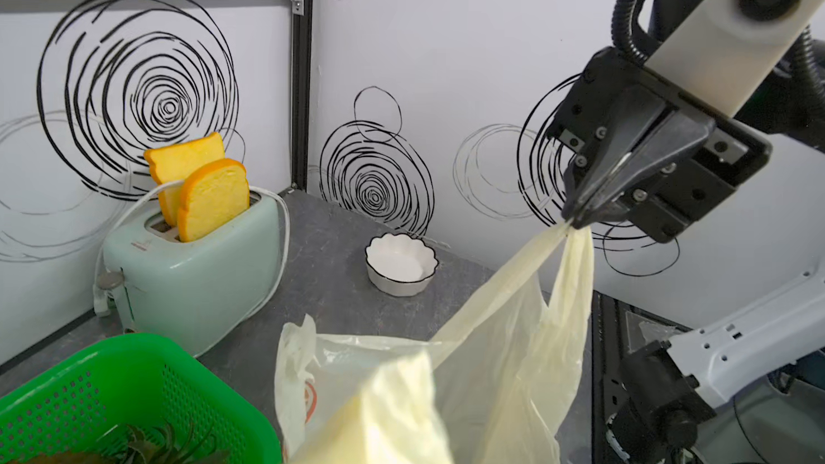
Q1. Can you estimate how wide the white bowl actually is? No need to be exact. Answer in a sentence.
A1. It measures about 13cm.

Q2. which of the green basket and the white bowl does the camera see from farther away
Answer in a sentence.
A2. It's the white bowl.

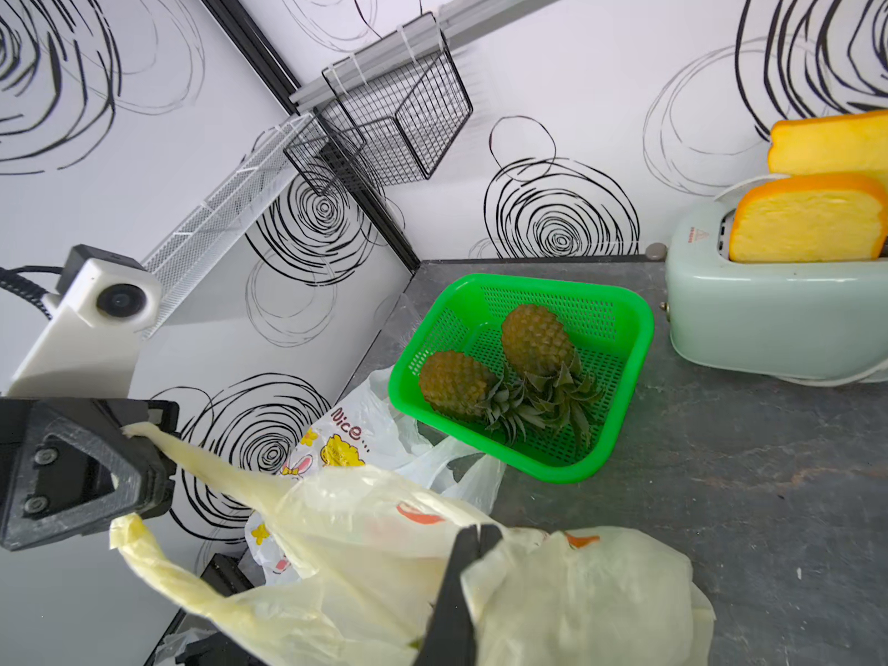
Q3. Can you estimate how wide the green basket actually is? No need to be exact. Answer in a sentence.
A3. It measures about 26cm.

